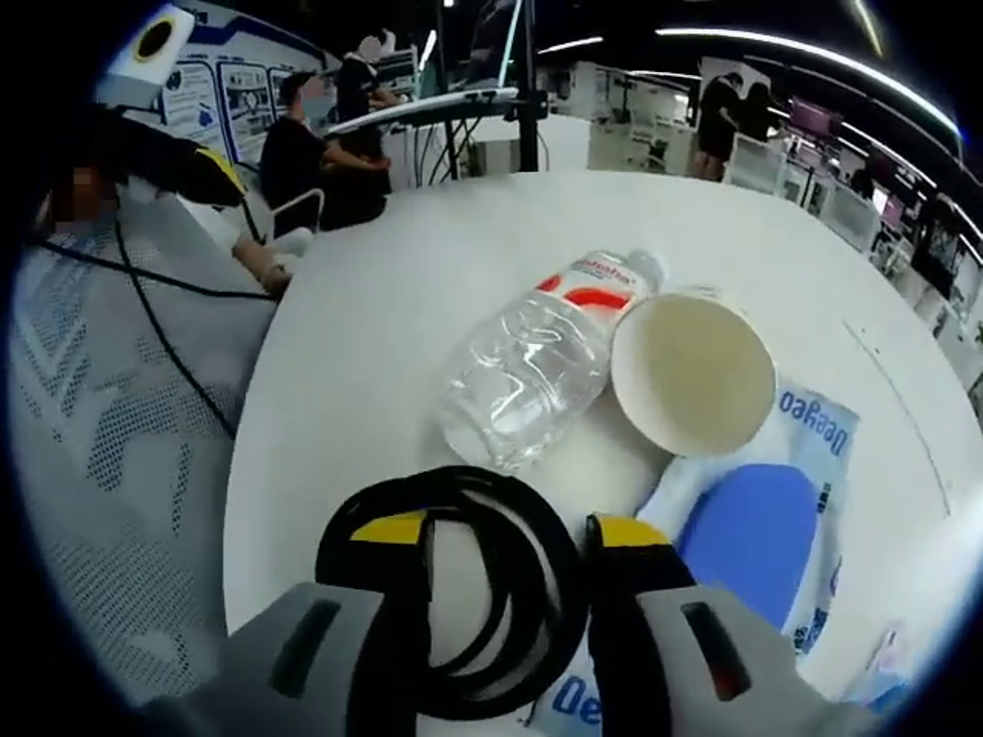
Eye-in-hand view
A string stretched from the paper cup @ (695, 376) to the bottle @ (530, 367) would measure 6.6cm.
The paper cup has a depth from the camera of 11.3cm.
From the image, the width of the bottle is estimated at 5.4cm.
